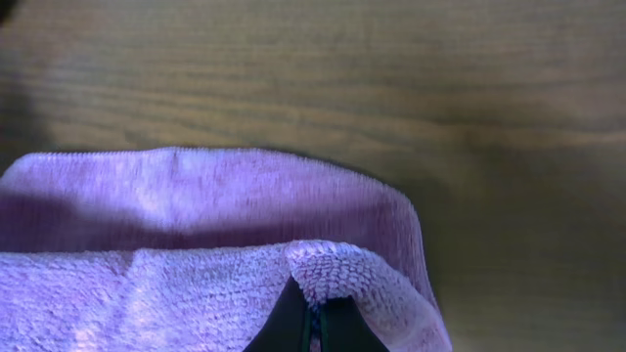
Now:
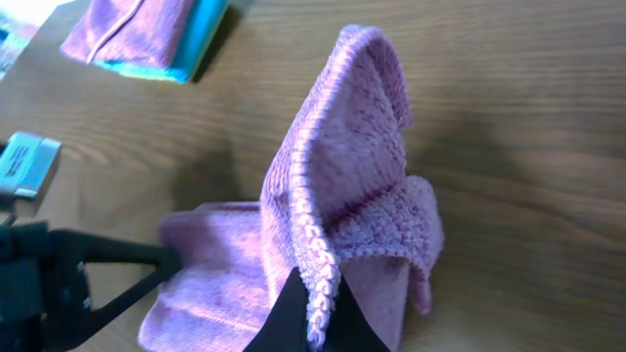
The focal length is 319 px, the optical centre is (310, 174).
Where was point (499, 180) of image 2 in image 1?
[313, 112]
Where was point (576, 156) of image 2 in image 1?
[365, 90]
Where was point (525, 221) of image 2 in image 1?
[332, 142]
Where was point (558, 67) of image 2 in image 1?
[353, 22]
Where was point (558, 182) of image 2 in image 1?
[353, 110]
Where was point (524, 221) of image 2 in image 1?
[332, 142]
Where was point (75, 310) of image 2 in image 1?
out of view
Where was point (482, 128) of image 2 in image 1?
[300, 72]
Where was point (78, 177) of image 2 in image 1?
out of view
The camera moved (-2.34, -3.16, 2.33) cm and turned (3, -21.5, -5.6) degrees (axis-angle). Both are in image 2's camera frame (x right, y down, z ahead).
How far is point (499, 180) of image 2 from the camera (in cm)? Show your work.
In image 1: (313, 112)
Lens distortion: small
Without the rotation = (313, 112) rotated by (-3, 21.5, 5.6) degrees = (444, 132)
Shift in x = 444 - 499 = -55 px
Pixels from centre = 444 - 310 = 134 px
Depth = (focal length * move right - pixels from centre * move ahead) / shift = (319 * (-2.34) - 134 * 2.33) / (-55) = (-746.46 - 312.22) / (-55) = -1058.68 / (-55) = 19.2 cm
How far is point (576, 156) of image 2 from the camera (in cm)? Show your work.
In image 1: (365, 90)
Lens distortion: small
Without the rotation = (365, 90) rotated by (-3, 21.5, 5.6) degrees = (511, 109)
Shift in x = 511 - 576 = -65 px
Pixels from centre = 511 - 310 = 201 px
Depth = (focal length * move right - pixels from centre * move ahead) / shift = (319 * (-2.34) - 201 * 2.33) / (-65) = (-746.46 - 468.33) / (-65) = -1214.79 / (-65) = 18.7 cm
